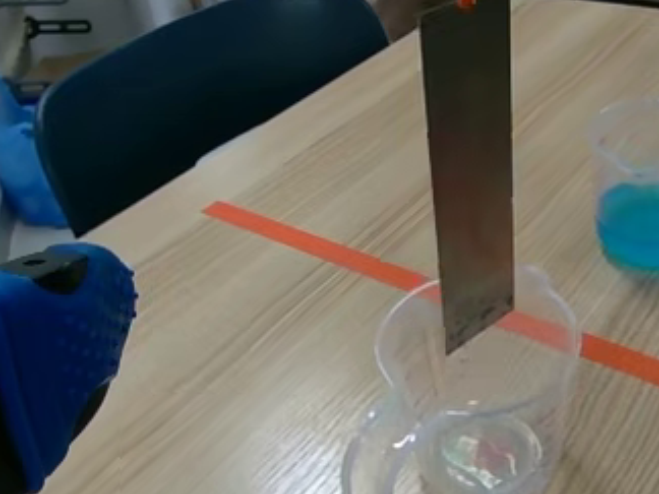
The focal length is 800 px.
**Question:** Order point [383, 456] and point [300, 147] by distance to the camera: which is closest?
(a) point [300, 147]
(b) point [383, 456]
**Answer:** (b)

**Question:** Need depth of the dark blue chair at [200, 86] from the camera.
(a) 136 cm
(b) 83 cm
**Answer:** (b)

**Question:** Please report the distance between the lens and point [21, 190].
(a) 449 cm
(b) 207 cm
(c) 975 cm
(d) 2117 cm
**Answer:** (b)

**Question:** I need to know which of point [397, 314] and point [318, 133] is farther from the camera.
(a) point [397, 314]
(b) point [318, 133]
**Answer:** (b)

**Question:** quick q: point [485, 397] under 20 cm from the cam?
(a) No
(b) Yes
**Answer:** (a)

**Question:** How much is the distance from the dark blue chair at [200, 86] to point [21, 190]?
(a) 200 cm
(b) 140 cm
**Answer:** (b)

